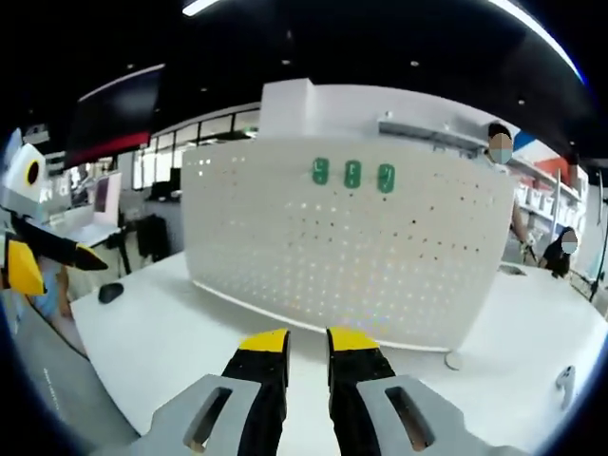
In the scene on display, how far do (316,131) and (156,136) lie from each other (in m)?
5.089

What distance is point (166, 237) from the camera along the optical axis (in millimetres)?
2230

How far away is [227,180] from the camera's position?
379mm

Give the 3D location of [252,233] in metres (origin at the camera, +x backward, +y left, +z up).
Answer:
(-0.388, 0.109, 0.004)

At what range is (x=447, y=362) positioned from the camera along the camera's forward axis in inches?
10.62

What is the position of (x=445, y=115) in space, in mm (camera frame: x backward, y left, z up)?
(-1938, -1909, 1666)

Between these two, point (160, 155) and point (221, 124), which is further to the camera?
point (160, 155)

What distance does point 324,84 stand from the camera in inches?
93.37

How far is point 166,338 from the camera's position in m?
0.293

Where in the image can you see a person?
(503,157)

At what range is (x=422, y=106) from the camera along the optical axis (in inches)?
79.99

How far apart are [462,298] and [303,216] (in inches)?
13.09

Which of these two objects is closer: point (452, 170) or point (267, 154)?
point (452, 170)

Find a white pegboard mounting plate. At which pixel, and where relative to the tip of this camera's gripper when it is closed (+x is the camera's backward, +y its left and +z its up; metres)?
(342, 256), offset (-0.208, -0.048, 0.019)

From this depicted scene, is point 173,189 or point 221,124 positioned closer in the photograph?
point 173,189

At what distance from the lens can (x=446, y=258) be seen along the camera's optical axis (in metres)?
0.274

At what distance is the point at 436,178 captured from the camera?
0.253 meters

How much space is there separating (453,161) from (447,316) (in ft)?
0.909

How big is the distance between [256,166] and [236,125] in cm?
403.7
